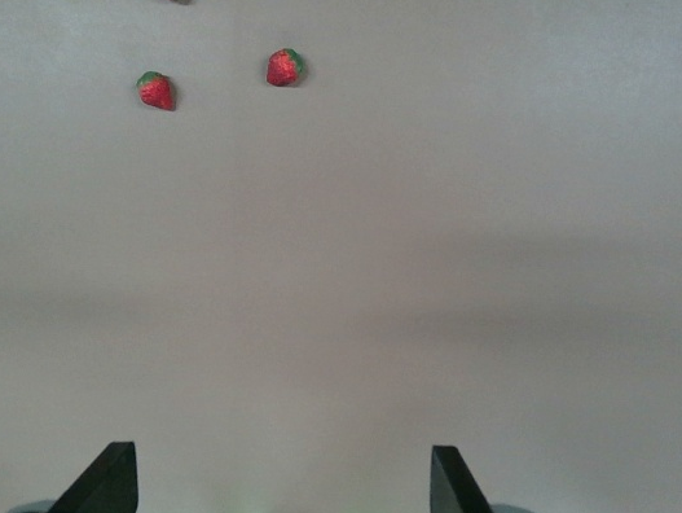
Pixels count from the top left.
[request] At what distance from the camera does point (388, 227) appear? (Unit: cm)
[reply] ~57 centimetres.
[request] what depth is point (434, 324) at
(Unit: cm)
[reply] ~60 centimetres.
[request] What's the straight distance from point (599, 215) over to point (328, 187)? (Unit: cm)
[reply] ~31 centimetres.
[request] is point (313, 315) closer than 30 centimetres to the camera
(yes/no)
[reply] No.
